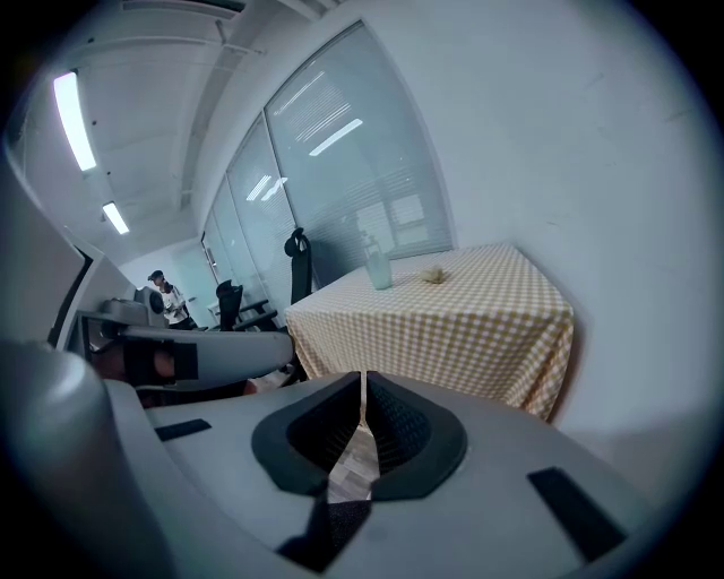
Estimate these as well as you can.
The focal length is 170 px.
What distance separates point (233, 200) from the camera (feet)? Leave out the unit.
5.6
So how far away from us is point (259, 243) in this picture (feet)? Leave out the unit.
5.5
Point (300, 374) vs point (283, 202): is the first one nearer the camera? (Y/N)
Y
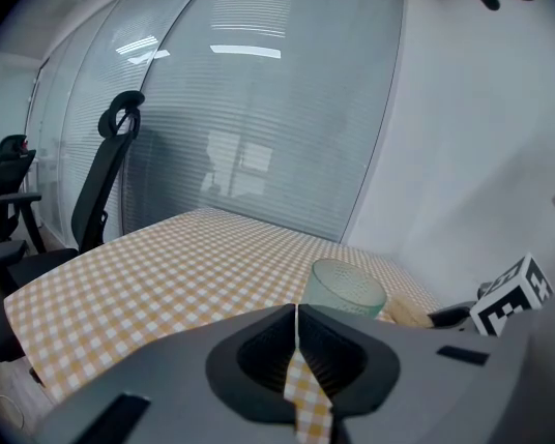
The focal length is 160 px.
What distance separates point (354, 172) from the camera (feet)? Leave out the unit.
1.7
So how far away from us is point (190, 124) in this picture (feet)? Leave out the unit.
1.7
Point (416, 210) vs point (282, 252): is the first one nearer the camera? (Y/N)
N
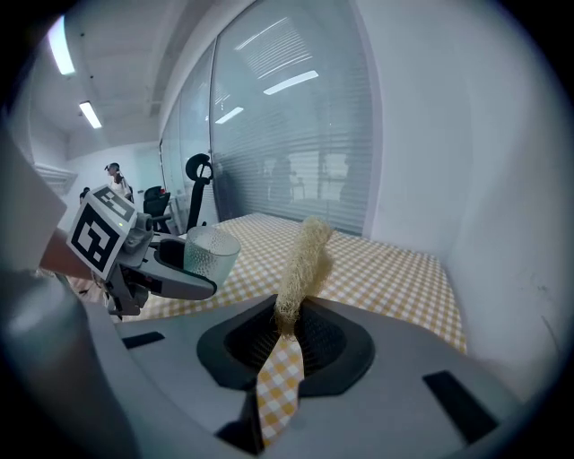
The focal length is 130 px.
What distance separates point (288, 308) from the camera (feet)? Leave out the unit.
0.3
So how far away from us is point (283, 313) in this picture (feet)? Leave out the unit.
0.3
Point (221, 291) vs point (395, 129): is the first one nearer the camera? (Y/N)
Y
